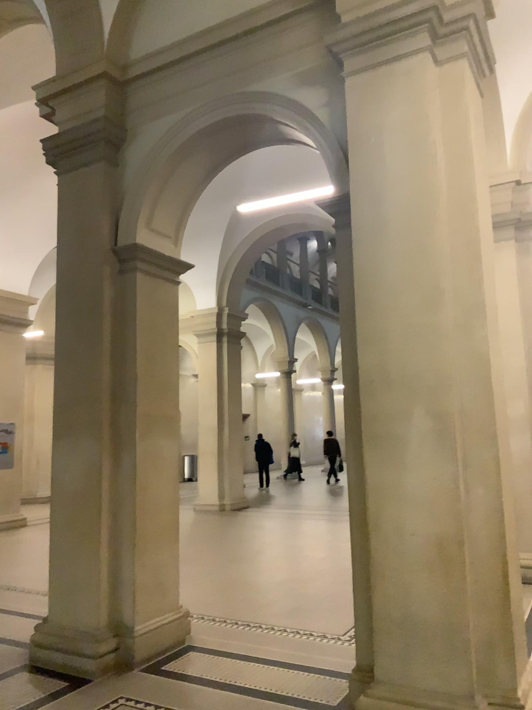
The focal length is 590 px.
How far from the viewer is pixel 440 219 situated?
3.52m

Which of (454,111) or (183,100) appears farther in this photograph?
(183,100)

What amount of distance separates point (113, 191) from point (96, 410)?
1.81 meters

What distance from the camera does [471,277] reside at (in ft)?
11.5

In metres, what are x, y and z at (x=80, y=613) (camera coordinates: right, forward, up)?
(-1.37, 4.39, -1.97)

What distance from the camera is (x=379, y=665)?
3312mm

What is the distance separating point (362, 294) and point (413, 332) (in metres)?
0.40

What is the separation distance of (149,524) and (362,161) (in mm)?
3103

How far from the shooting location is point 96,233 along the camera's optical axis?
485 centimetres

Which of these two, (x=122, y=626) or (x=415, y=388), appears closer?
(x=415, y=388)

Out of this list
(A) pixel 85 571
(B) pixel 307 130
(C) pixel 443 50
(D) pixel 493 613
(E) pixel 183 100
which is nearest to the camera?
(D) pixel 493 613

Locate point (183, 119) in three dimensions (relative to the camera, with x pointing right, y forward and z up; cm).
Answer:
(-64, 463, 178)

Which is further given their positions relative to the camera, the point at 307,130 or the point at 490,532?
the point at 307,130

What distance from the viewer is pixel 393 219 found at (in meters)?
3.54

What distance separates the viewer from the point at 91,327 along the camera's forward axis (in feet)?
15.7

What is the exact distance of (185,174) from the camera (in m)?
4.95

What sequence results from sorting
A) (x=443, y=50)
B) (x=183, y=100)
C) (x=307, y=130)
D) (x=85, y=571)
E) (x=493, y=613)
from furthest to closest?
(x=183, y=100)
(x=85, y=571)
(x=307, y=130)
(x=443, y=50)
(x=493, y=613)

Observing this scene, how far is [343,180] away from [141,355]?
218cm

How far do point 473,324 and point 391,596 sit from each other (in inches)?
63.4

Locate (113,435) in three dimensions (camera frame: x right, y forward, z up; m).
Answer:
(-1.18, 4.63, -0.69)

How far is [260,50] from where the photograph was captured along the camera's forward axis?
440cm

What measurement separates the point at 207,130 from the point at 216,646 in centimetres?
395

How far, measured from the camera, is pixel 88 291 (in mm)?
4844
